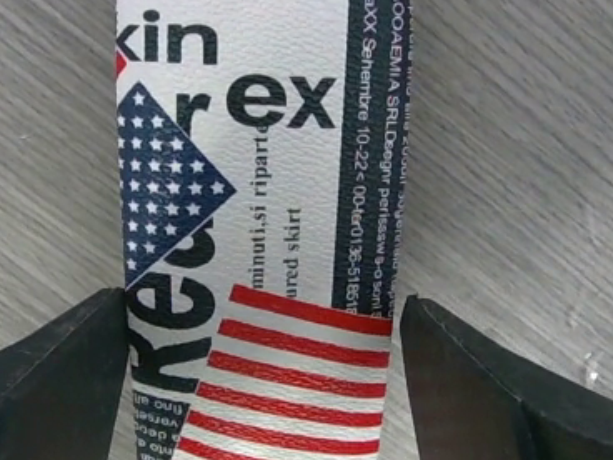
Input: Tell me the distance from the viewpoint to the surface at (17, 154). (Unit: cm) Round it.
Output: approximately 16cm
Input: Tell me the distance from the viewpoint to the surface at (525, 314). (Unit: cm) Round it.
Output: approximately 17cm
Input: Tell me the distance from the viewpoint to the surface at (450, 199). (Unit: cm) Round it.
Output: approximately 16cm
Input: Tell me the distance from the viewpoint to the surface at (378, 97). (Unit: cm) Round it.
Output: approximately 12cm
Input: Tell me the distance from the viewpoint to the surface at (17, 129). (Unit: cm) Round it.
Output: approximately 16cm
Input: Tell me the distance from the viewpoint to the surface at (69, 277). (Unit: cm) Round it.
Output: approximately 17cm
